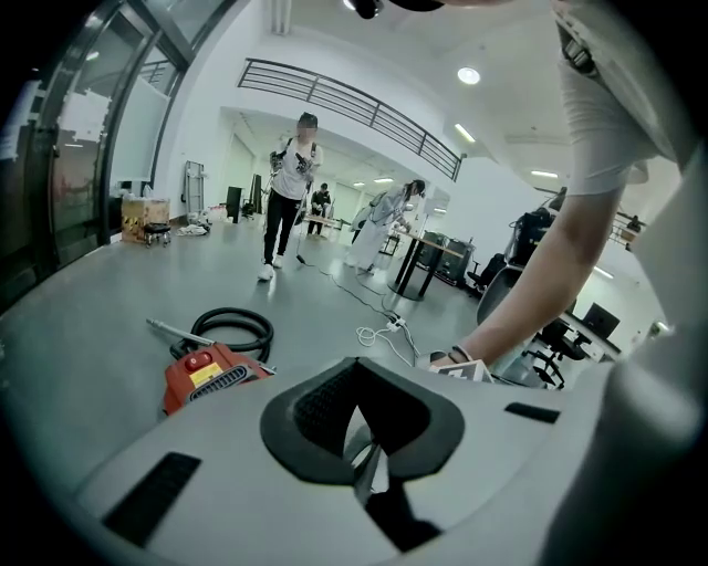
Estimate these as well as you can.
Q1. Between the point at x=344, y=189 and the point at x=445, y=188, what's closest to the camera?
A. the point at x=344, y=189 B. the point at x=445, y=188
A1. B. the point at x=445, y=188

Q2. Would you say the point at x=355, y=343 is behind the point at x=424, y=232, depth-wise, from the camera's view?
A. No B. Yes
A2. A. No

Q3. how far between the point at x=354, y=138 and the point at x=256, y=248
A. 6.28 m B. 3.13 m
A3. B. 3.13 m

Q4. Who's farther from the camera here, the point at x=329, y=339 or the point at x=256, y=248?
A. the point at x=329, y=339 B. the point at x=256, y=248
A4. B. the point at x=256, y=248

